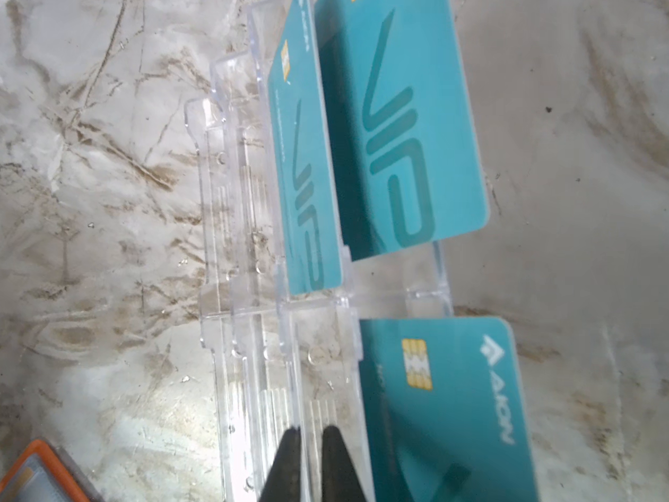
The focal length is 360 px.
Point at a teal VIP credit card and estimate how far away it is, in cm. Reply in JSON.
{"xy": [295, 106], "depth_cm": 11.8}
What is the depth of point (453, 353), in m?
0.08
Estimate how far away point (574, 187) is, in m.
0.17
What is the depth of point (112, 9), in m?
0.23
